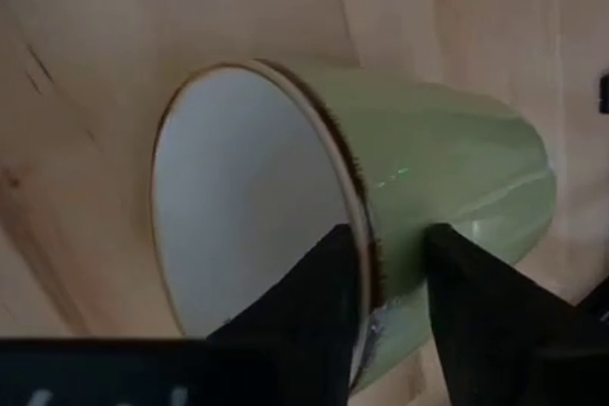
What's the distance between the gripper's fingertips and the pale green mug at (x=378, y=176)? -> Approx. 2.2 cm.
